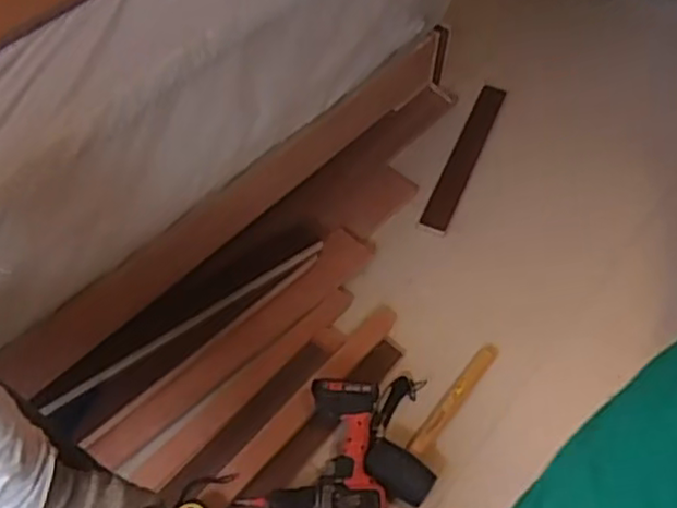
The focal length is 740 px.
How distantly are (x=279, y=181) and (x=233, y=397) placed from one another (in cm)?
39.8

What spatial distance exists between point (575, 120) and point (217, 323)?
107.4 cm

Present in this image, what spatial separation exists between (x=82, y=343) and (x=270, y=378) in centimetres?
35.5

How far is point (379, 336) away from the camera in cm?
139.4

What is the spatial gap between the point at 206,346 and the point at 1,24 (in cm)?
62.0

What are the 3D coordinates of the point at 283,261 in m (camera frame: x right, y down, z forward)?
(-0.104, 0.013, 1.426)

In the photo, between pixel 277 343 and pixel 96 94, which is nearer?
pixel 96 94

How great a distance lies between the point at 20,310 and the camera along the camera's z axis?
102.0 cm

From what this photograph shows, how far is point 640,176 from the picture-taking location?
185.3 centimetres

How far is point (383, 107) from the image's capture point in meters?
1.47

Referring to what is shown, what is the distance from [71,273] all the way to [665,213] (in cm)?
142.0

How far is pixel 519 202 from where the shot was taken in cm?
169.5

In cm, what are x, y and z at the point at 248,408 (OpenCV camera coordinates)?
(-16.0, 27.5, 134.1)

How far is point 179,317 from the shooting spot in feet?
4.46

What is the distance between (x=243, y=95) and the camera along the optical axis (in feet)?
3.65

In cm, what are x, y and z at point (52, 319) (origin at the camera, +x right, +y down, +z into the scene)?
(-40.7, 9.3, 108.5)

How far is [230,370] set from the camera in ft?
4.45

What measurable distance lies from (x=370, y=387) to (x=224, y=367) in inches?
11.22

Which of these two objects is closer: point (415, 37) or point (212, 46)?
point (212, 46)

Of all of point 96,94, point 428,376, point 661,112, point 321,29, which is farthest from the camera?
point 661,112

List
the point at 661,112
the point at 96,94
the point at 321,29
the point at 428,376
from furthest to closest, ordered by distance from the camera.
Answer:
the point at 661,112
the point at 428,376
the point at 321,29
the point at 96,94

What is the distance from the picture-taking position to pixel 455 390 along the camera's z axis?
131.8 cm
